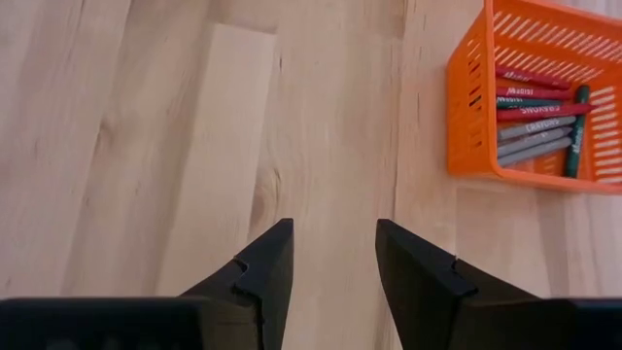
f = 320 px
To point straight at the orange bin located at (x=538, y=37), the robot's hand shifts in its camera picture up.
